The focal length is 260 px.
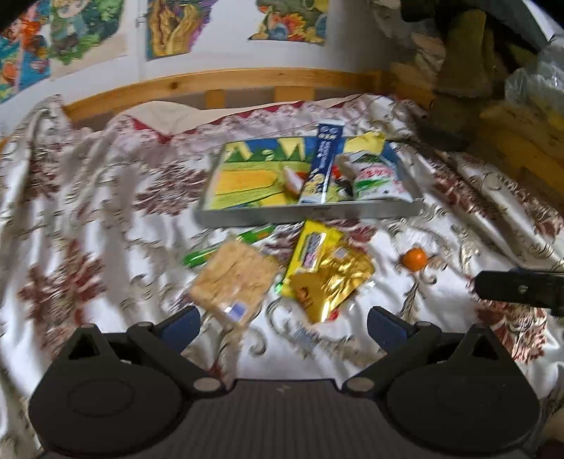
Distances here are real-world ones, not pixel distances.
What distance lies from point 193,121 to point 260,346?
558 mm

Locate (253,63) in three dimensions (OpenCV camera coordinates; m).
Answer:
(-0.089, -0.526, 0.622)

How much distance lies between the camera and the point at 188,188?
464 mm

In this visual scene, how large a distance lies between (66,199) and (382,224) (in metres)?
0.57

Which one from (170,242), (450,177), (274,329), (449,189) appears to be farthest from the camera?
(450,177)

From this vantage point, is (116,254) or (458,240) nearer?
(116,254)

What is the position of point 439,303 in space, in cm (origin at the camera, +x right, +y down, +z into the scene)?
(19.1, 7.2, 27.6)

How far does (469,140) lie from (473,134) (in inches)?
0.93

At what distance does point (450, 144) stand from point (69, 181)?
786 millimetres

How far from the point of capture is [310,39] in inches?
23.99

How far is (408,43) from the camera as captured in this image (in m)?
0.47

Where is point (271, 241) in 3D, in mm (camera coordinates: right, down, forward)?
(-18, -5, 370)

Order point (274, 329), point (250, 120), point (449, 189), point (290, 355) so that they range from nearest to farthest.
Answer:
point (290, 355), point (274, 329), point (449, 189), point (250, 120)

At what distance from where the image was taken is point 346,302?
0.962 ft

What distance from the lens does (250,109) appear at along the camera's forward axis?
582 millimetres

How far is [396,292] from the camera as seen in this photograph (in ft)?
0.99

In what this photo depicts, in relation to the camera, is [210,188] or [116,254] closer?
[116,254]

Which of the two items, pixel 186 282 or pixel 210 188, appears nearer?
pixel 186 282

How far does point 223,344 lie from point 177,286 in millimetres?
96

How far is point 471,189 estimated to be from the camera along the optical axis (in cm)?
40.8

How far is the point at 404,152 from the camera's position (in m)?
0.50

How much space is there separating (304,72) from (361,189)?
477 millimetres

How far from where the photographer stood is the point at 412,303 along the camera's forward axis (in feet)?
0.92
